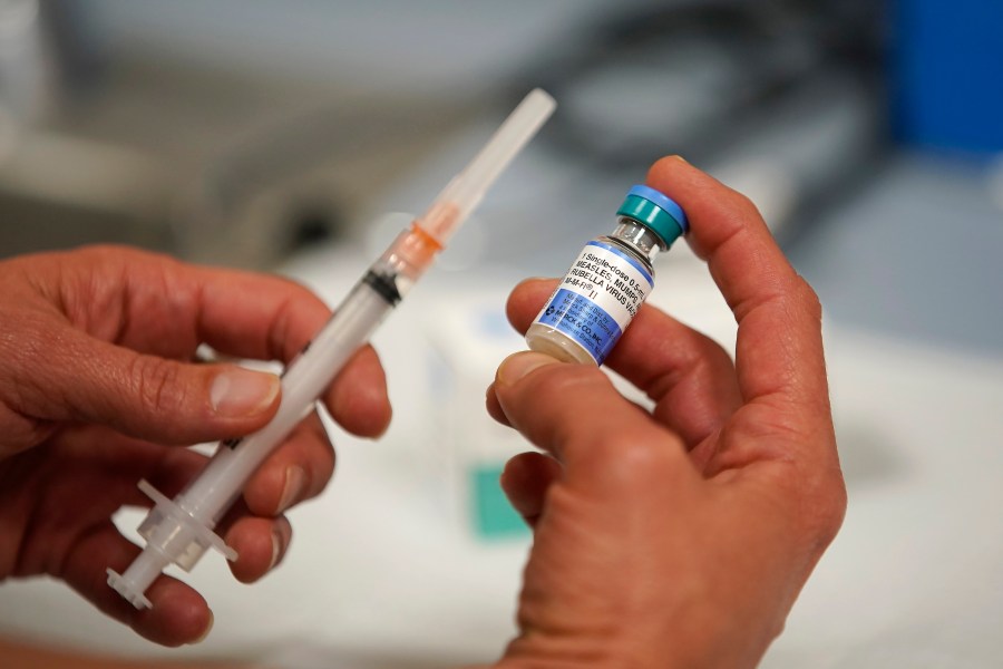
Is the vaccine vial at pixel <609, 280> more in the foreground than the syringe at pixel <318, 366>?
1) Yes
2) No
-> 1
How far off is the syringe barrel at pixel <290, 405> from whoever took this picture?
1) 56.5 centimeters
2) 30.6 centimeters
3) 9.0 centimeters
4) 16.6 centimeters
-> 2
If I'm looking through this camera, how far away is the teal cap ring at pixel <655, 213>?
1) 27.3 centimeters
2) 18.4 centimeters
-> 1
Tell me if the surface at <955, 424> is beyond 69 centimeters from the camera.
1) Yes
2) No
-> 2
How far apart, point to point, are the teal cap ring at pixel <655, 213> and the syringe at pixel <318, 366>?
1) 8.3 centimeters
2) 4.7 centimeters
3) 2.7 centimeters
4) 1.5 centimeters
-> 1
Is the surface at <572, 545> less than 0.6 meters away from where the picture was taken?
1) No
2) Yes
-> 2
